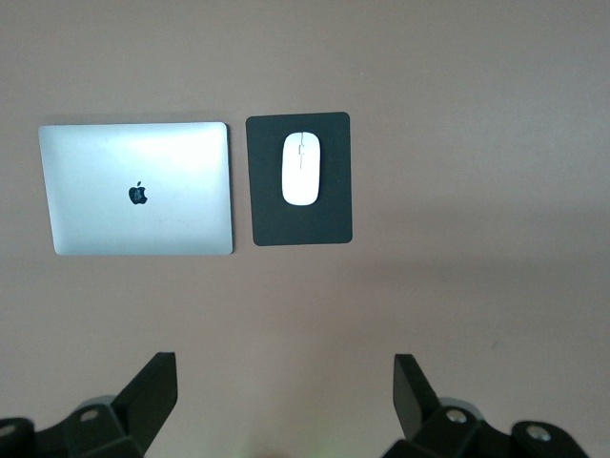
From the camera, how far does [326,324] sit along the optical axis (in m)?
0.642

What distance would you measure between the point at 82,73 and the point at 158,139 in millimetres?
155

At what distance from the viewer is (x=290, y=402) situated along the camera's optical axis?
2.199 feet

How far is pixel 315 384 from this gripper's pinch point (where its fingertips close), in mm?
541

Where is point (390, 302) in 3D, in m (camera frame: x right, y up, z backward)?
(0.141, -0.119, -0.632)

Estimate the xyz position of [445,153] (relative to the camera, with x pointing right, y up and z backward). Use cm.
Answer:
(21.9, 12.7, -58.5)

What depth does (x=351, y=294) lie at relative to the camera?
2.070ft

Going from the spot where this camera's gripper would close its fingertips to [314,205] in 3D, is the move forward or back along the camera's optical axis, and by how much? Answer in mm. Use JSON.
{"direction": "forward", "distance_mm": 440}

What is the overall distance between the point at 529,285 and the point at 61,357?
83.3 centimetres

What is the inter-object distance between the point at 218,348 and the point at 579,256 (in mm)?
634

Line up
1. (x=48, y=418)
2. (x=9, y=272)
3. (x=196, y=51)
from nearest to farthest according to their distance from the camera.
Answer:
(x=196, y=51) < (x=9, y=272) < (x=48, y=418)

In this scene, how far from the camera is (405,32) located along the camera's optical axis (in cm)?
55.5

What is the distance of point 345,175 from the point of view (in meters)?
0.594

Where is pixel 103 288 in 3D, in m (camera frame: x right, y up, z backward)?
(-0.355, -0.096, -0.636)

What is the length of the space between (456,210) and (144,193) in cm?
50.8

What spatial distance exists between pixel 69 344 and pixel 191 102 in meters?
0.480

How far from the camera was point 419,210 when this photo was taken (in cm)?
60.3

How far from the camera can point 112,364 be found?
663 millimetres

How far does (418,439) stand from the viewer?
0.091m

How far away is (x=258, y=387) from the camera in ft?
2.185

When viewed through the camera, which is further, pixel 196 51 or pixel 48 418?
pixel 48 418

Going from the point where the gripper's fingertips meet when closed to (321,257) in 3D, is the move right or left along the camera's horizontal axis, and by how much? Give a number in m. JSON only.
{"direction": "right", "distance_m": 0.033}

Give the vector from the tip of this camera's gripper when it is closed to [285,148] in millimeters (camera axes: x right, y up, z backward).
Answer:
(-25, 194, -413)

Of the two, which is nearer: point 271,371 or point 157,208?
point 157,208

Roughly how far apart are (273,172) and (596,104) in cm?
51.4

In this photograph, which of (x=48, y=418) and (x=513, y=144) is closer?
(x=513, y=144)

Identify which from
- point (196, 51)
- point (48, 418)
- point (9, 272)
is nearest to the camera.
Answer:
point (196, 51)
